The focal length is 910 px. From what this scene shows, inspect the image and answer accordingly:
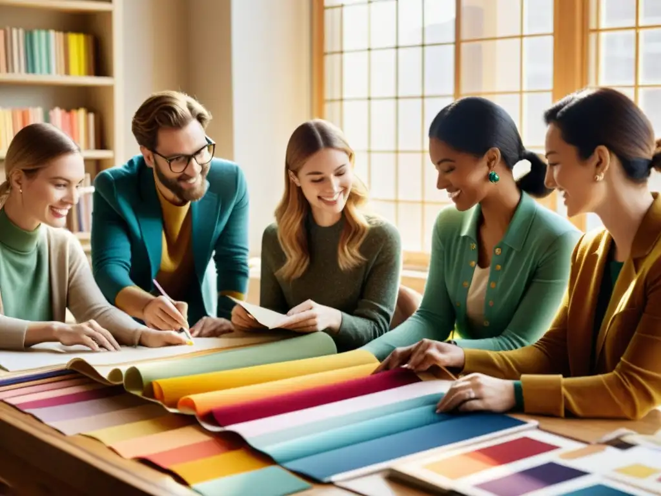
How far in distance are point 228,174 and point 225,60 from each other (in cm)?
223

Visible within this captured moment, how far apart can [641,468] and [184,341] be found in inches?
46.7

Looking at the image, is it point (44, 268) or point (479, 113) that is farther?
point (44, 268)

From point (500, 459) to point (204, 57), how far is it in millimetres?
4120

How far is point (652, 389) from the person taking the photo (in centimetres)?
152

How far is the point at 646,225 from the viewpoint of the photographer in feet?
5.41

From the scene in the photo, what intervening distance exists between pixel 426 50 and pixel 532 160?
2711 millimetres

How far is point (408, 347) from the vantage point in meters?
1.77

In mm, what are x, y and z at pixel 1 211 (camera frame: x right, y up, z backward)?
(-889, 99, -2445)

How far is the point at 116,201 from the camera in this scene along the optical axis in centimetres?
272

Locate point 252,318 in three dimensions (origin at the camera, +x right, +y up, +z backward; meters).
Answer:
(-0.19, -0.17, -2.18)

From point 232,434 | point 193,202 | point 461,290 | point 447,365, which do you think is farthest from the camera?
point 193,202

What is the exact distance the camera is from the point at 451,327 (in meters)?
2.25

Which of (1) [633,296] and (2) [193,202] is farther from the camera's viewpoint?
(2) [193,202]

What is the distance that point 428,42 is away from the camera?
4.71 metres

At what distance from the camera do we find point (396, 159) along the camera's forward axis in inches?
195

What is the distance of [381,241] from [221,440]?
43.5 inches

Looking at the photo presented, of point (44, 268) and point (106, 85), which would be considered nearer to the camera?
point (44, 268)

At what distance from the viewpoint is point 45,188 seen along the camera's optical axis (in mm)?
2404

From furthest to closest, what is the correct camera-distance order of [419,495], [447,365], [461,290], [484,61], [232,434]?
[484,61] → [461,290] → [447,365] → [232,434] → [419,495]

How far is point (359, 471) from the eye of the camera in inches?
48.5

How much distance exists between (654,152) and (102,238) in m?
1.66

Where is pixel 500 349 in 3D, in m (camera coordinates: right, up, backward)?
(0.36, -0.22, -1.94)
